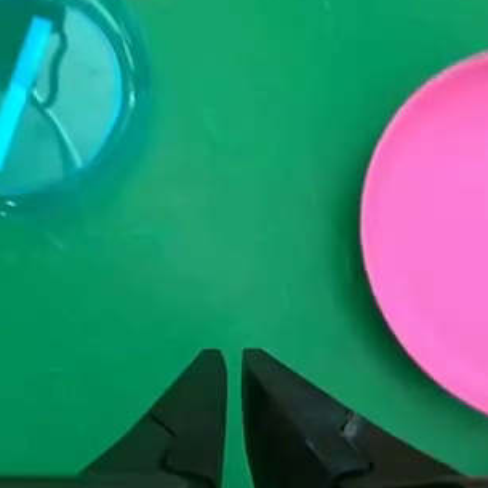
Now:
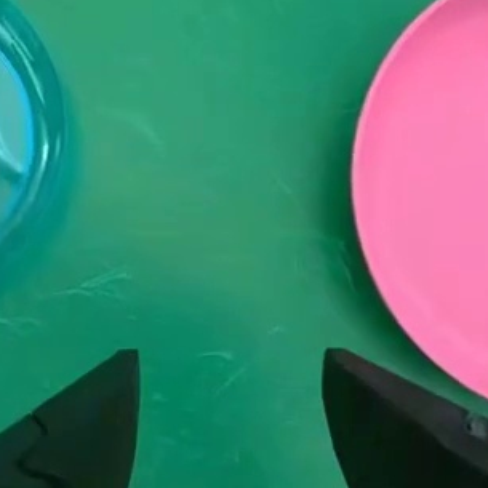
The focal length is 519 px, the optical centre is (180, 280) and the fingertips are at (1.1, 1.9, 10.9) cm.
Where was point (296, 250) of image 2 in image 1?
[311, 246]
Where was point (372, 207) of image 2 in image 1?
[377, 224]
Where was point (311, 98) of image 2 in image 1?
[346, 124]
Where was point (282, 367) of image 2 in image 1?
[279, 340]
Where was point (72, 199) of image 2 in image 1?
[138, 162]
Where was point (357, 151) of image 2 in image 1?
[372, 169]
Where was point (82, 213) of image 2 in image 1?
[143, 175]
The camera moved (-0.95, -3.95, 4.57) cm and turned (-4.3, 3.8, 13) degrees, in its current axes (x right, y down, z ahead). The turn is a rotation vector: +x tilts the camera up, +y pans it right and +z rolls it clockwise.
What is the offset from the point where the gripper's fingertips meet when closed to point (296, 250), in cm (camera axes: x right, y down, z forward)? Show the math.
Same point in image 1: (311, 246)
Lens distortion: small
Without the rotation = (311, 246) rotated by (4.3, -3.8, -13) degrees = (261, 183)
Shift in y = 183 - 250 = -67 px
Pixels from centre = 183 - 280 = -97 px
Depth = (focal length · move down - pixels from centre · move ahead) / shift = (519 · (-3.95) - (-97) · 4.57) / (-67) = (-2050.05 - (-443.29)) / (-67) = -1606.76 / (-67) = 24.0 cm
Right of the camera = (x - centre x) · depth / focal length = (296 - 180) · 24.0 / 519 = 5.4 cm
Down from the camera = (y - centre y) · depth / focal length = (250 - 280) · 24.0 / 519 = -1.4 cm
From the fingertips = (right, down, depth) - fingertips = (5.4, -1.4, 24.0) - (1.1, 1.9, 10.9) = (4.3, -3.3, 13.1) cm
Would the fingertips close on that exact spot? no
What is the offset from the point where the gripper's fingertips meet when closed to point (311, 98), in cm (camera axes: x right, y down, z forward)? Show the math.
Same point in image 1: (346, 124)
Lens distortion: small
Without the rotation = (346, 124) rotated by (4.3, -3.8, -13) degrees = (269, 54)
Shift in y = 54 - 98 = -44 px
Pixels from centre = 54 - 280 = -226 px
Depth = (focal length · move down - pixels from centre · move ahead) / shift = (519 · (-3.95) - (-226) · 4.57) / (-44) = (-2050.05 - (-1032.82)) / (-44) = -1017.23 / (-44) = 23.1 cm
Right of the camera = (x - centre x) · depth / focal length = (311 - 180) · 23.1 / 519 = 5.8 cm
Down from the camera = (y - centre y) · depth / focal length = (98 - 280) · 23.1 / 519 = -8.1 cm
From the fingertips = (right, down, depth) - fingertips = (5.8, -8.1, 23.1) - (1.1, 1.9, 10.9) = (4.7, -10.0, 12.2) cm
Would the fingertips close on that exact spot? no
